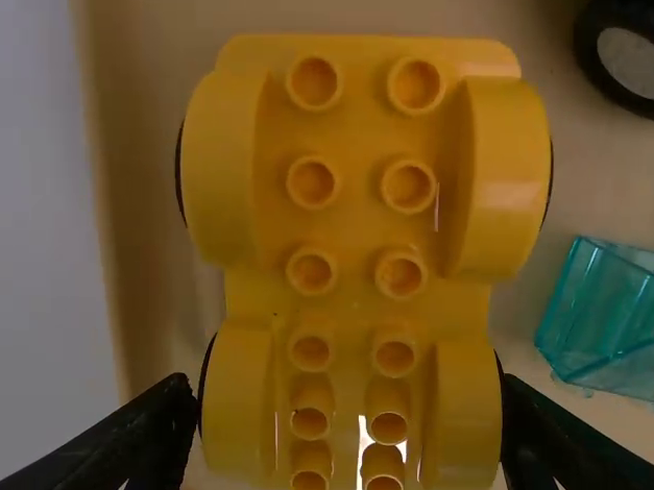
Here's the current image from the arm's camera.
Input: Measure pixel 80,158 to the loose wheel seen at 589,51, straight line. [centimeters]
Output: My estimate is 11.3cm.
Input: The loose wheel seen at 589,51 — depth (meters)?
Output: It's about 0.077m away.
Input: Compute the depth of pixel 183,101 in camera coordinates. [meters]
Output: It's 0.093m away.
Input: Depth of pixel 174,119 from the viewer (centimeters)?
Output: 9.4cm or so.
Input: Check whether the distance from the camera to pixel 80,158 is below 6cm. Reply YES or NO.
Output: NO.
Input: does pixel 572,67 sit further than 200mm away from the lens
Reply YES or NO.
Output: NO.
